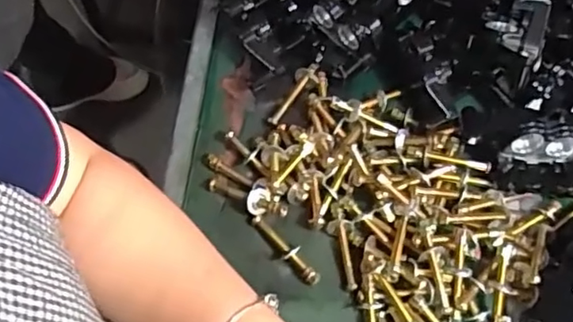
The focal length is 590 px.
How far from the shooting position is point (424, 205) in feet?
1.582

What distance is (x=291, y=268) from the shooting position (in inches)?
18.44

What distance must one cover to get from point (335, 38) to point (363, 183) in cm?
16.1

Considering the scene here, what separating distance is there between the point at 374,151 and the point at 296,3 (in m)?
0.162

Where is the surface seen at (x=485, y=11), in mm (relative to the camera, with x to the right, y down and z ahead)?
(183, -138, 545)

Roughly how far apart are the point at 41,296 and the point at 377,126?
1.109ft

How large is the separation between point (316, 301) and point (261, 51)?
222mm

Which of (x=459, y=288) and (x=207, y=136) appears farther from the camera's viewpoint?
(x=207, y=136)

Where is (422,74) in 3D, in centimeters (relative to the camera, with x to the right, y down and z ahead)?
(12.2, -7.8, 53.3)

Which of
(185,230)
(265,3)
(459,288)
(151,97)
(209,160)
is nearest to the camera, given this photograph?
(185,230)

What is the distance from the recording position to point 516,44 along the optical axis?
0.513 m

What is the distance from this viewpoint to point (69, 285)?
0.273m

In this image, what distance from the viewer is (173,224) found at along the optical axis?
38.3 cm

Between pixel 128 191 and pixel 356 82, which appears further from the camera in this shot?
pixel 356 82

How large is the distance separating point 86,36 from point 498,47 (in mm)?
1060

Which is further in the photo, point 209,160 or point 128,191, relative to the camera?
point 209,160

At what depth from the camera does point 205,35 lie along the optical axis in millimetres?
581

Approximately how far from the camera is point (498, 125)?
501mm

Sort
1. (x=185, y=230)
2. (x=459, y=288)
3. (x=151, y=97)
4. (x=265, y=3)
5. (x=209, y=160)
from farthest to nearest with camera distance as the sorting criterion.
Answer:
(x=151, y=97) → (x=265, y=3) → (x=209, y=160) → (x=459, y=288) → (x=185, y=230)

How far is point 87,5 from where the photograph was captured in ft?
4.120

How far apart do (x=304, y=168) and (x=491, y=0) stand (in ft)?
0.762

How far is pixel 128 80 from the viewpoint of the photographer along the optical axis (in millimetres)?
1391

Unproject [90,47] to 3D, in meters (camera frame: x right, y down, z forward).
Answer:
(-0.446, -0.259, 1.365)
